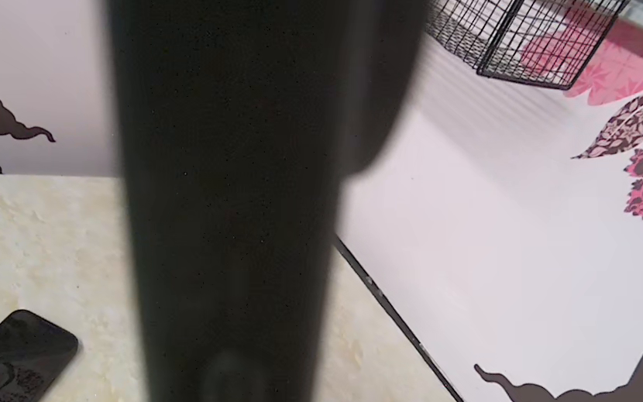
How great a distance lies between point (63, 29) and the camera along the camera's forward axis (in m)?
0.646

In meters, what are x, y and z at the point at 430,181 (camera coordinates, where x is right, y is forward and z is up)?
(0.139, 0.760, 0.020)

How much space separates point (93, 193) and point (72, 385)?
29.9 centimetres

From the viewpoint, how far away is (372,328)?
27.57 inches

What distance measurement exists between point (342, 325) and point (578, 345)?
25.6 cm

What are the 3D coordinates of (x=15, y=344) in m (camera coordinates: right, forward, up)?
(-0.285, 0.431, -0.124)

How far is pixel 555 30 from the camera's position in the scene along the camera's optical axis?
0.638 metres

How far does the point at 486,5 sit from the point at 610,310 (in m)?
0.351

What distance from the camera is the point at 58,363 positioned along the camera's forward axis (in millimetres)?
437

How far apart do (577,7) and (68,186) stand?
61.0 cm

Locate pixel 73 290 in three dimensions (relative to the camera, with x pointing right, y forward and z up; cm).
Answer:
(-27.1, 52.3, -9.0)

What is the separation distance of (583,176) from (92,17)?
0.606 metres

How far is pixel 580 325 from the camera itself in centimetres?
61.5

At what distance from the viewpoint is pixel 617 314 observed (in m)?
0.591

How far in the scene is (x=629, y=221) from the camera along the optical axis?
59.0cm

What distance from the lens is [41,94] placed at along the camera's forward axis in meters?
0.668

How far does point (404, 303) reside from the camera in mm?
778
